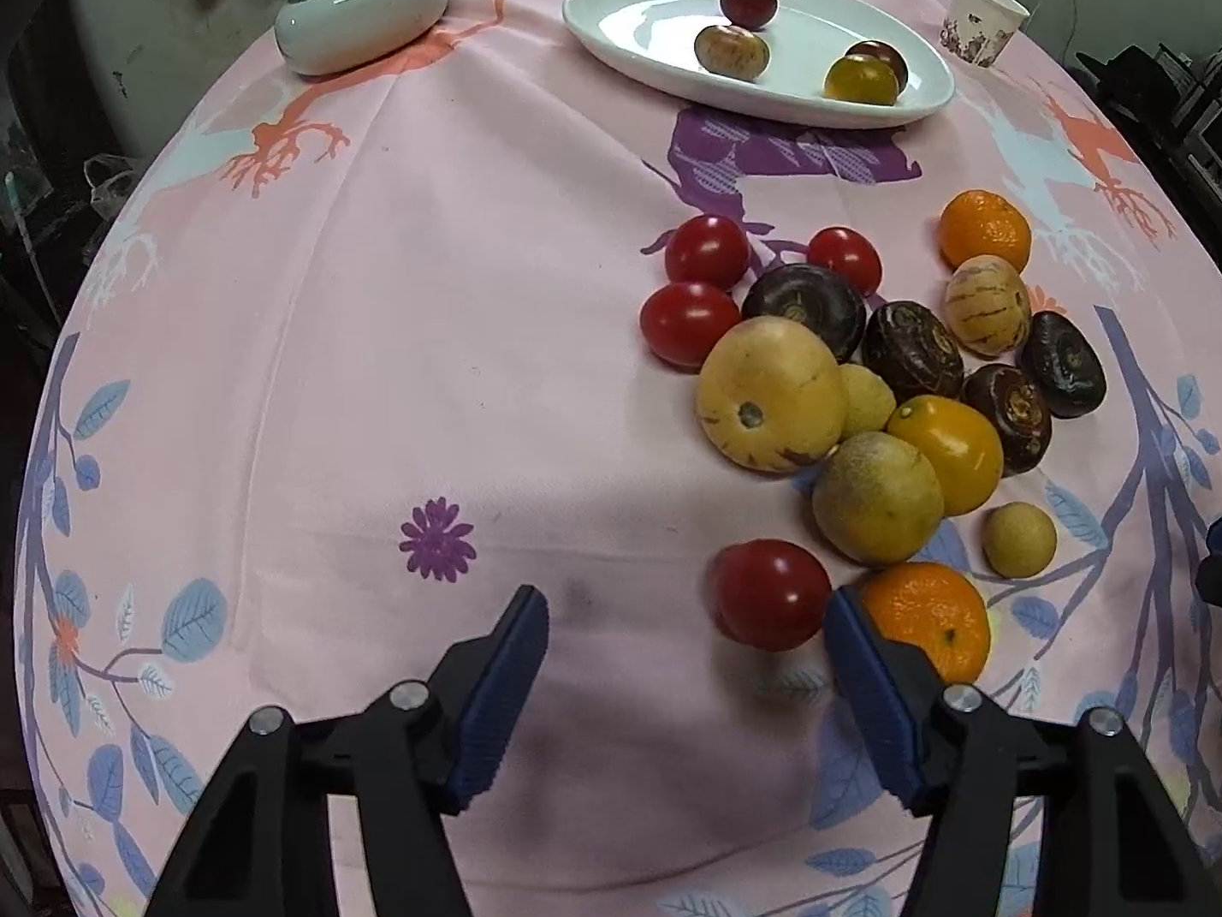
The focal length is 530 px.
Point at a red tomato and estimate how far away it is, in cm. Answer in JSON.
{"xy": [774, 593], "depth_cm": 13.2}
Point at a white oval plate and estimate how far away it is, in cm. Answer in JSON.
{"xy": [651, 44], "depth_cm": 25.5}
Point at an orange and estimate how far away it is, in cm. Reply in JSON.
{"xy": [929, 616], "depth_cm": 12.5}
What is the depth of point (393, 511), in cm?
14.9
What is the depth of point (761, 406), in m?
0.143
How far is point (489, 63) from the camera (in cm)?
23.1
